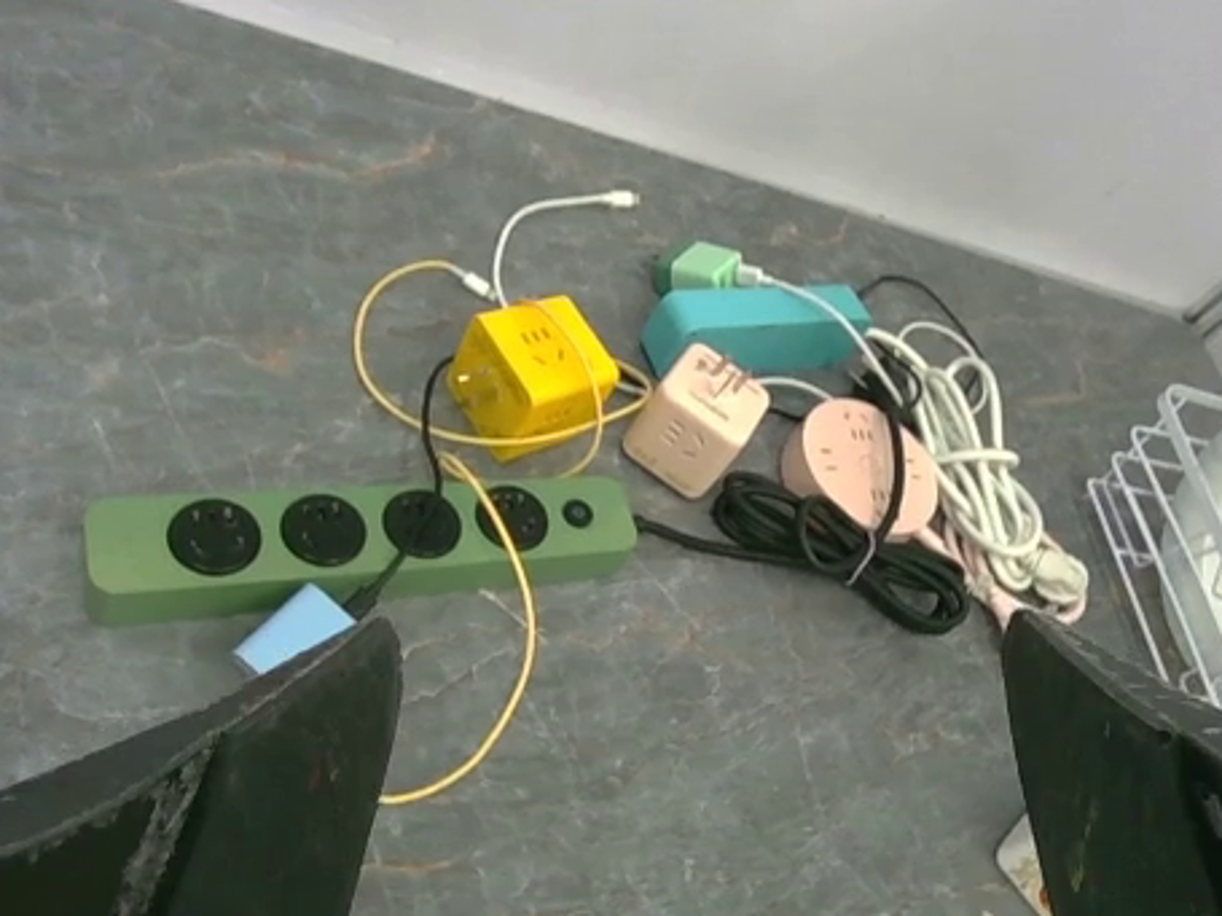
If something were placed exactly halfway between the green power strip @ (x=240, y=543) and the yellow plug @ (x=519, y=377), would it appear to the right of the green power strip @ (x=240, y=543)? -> yes
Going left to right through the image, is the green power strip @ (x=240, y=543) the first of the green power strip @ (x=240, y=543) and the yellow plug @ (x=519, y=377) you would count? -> yes
